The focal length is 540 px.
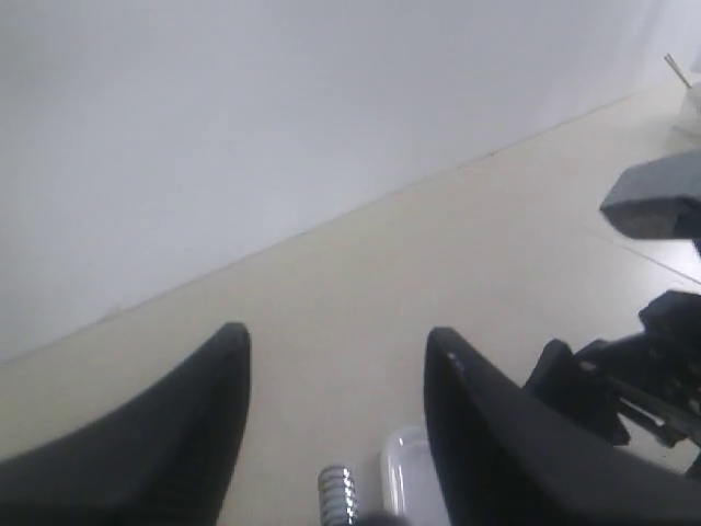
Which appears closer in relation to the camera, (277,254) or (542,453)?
(542,453)

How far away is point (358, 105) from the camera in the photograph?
0.646 meters

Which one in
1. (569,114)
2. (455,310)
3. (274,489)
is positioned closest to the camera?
(274,489)

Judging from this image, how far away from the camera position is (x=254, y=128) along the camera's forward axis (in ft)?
1.819

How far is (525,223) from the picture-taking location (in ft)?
2.474

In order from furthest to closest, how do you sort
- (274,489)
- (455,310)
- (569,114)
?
(569,114), (455,310), (274,489)

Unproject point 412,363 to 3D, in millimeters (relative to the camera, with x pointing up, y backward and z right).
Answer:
(-118, -511, 61)

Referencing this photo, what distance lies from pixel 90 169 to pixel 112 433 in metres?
0.433

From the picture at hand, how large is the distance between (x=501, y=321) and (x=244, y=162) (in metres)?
0.319

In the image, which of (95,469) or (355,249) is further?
(355,249)

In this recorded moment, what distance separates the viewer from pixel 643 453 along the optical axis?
0.438 m

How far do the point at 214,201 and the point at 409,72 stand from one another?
0.979ft

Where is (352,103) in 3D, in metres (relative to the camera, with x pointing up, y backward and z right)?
(0.159, -0.637, 0.004)

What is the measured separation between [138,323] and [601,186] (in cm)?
71.3

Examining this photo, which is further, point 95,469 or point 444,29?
point 444,29

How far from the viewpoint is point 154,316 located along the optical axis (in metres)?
0.544

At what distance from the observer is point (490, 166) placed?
2.971 ft

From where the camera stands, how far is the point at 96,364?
484 millimetres

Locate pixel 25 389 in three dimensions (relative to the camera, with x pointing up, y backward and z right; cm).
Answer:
(-12.6, -45.5, -27.0)

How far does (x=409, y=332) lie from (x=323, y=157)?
0.774 ft

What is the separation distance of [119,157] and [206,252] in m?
0.156

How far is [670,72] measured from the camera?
135.6 cm

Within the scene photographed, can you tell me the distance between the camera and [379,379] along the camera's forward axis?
0.491 metres
